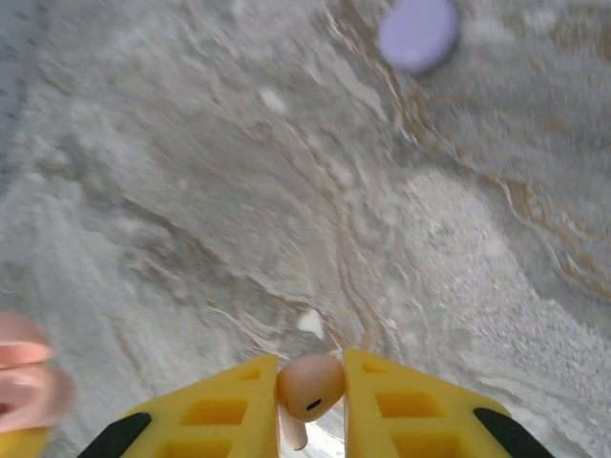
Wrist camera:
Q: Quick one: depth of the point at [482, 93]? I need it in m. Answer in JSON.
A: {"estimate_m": 0.225}
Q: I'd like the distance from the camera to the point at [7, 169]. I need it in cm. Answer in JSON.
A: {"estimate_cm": 52.7}
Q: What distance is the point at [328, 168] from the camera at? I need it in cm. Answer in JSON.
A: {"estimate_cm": 27.1}
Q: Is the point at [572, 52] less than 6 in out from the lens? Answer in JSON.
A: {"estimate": false}
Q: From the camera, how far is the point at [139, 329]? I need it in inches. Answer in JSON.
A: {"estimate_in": 13.6}
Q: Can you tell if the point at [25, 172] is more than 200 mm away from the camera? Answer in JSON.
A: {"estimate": true}
